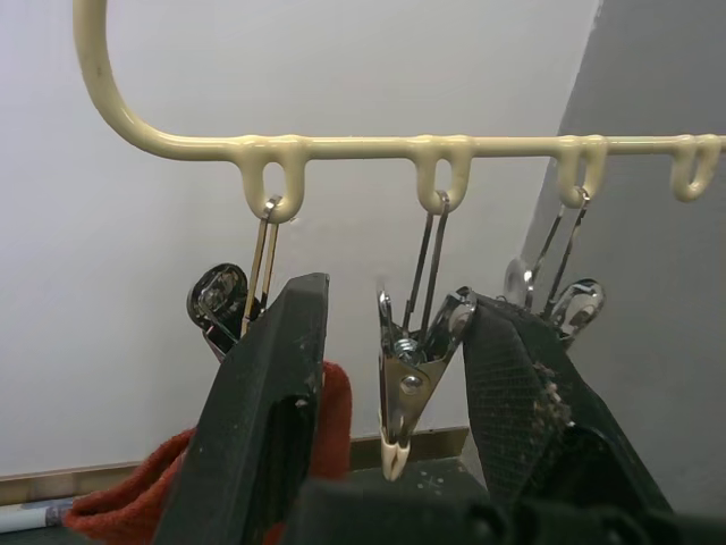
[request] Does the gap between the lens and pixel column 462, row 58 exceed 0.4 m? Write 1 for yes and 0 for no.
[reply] 1
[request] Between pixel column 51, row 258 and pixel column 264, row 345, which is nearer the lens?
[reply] Going with pixel column 264, row 345.
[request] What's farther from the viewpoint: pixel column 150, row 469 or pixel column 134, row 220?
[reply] Pixel column 134, row 220.
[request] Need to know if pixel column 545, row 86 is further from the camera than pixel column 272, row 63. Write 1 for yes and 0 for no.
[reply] 1
